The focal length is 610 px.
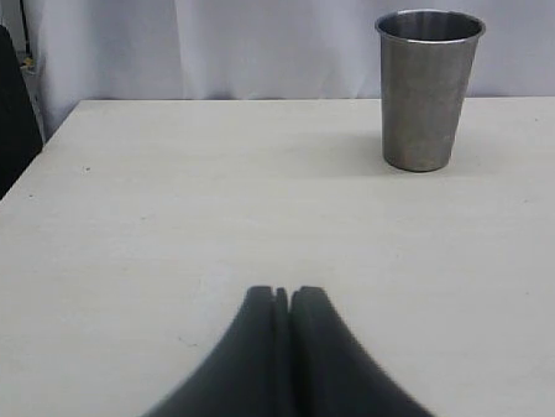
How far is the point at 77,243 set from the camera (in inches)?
18.53

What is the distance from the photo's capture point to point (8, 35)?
54.9cm

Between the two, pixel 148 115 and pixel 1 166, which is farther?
pixel 148 115

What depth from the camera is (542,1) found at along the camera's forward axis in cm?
62.7

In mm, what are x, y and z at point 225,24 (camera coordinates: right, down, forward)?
(-55, -194, 641)

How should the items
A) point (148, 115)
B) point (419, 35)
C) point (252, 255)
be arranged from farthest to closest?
point (148, 115)
point (419, 35)
point (252, 255)

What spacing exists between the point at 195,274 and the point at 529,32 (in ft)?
1.492

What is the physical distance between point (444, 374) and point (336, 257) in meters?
0.122

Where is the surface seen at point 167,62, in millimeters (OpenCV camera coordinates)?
(-120, -160, 668)

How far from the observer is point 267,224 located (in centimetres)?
48.4

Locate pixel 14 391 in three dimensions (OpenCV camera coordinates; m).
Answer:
(-0.148, 0.103, 0.353)

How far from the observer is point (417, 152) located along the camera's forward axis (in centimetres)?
53.4

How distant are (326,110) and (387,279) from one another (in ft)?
0.943

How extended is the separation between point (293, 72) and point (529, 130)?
0.256 metres

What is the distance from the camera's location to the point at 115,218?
0.498 metres

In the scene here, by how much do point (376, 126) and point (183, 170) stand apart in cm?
20.7

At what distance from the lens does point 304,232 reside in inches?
18.68

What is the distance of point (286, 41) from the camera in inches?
25.73

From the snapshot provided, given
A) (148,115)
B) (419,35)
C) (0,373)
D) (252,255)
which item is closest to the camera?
(0,373)

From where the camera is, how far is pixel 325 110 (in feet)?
2.178

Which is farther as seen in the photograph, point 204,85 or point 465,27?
point 204,85

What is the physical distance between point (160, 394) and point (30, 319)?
0.372 feet

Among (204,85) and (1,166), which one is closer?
(1,166)
